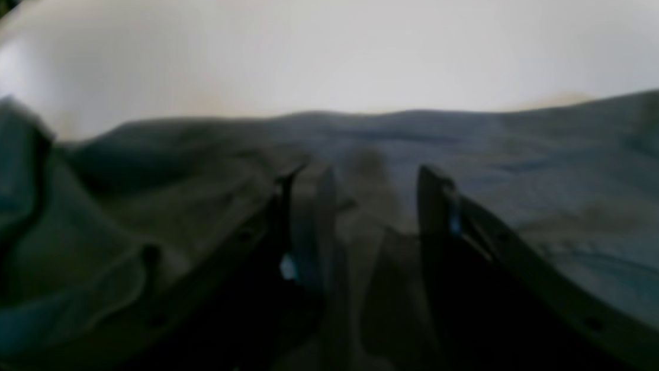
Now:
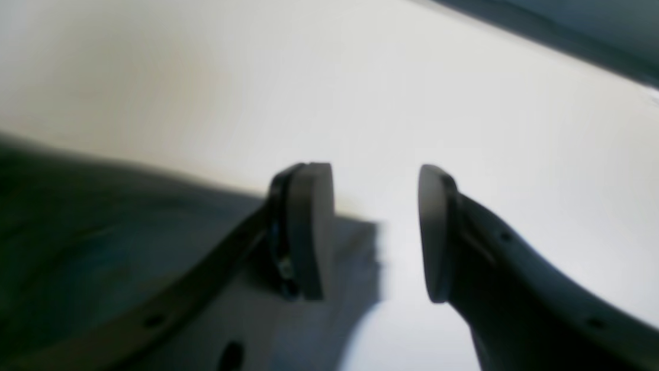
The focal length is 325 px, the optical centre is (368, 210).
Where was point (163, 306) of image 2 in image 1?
on the gripper
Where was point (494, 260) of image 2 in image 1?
on the gripper
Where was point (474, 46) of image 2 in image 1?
out of view
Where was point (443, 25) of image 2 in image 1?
out of view
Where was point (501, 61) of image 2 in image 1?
out of view
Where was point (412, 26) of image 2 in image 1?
out of view
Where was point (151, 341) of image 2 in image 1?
on the gripper
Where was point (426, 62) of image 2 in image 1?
out of view
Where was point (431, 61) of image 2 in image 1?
out of view
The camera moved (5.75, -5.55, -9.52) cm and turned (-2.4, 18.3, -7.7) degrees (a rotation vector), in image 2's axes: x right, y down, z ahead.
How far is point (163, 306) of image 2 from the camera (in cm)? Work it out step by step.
In image 1: it moves with the camera, so can't triangulate
Estimated depth ≈ 6.1 cm
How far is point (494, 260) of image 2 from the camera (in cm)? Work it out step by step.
In image 1: it moves with the camera, so can't triangulate
Estimated depth ≈ 7.2 cm
